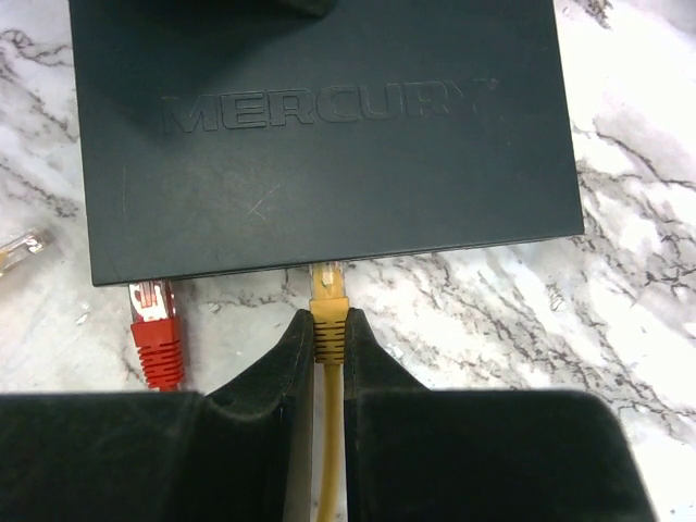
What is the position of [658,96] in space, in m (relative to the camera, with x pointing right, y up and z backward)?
(0.130, 0.071, -0.178)

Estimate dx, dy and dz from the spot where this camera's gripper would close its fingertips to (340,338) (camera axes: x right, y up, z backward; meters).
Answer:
(0.003, -0.005, 0.008)

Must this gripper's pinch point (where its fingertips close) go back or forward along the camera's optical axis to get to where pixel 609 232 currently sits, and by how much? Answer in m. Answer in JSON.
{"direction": "forward", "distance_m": 0.023}

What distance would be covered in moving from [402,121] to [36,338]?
14.4cm

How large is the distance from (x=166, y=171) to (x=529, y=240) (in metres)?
0.118

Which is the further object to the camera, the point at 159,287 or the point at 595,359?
the point at 595,359

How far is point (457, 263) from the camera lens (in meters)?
0.164

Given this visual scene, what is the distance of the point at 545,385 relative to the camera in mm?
165

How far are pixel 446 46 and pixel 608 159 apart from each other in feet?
0.287

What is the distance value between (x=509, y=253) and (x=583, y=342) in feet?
0.152

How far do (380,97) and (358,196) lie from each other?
0.107 feet

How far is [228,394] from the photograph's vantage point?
7.8cm

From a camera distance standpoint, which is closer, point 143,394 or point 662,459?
point 143,394

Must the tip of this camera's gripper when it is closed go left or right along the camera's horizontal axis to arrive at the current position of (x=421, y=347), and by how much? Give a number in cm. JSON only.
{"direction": "right", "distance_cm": 3.3}

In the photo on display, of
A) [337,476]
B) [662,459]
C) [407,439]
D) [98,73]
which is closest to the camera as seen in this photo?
[407,439]

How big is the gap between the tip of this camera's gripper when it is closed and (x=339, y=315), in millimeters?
8

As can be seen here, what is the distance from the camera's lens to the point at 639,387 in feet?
0.558

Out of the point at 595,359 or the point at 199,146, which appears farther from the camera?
the point at 595,359

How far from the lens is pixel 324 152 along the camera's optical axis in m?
0.133

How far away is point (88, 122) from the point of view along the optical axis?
0.126 metres

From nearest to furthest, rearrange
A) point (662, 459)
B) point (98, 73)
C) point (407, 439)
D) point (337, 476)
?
1. point (407, 439)
2. point (98, 73)
3. point (337, 476)
4. point (662, 459)

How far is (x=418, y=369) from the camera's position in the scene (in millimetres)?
160

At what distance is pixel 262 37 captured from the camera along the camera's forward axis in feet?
0.436

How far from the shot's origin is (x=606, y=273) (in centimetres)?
17.1

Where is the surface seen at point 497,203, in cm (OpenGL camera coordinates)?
(4.8, 1.9, -13.9)

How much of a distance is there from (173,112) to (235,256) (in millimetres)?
48

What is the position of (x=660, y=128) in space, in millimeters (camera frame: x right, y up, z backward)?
(130, 57, -178)
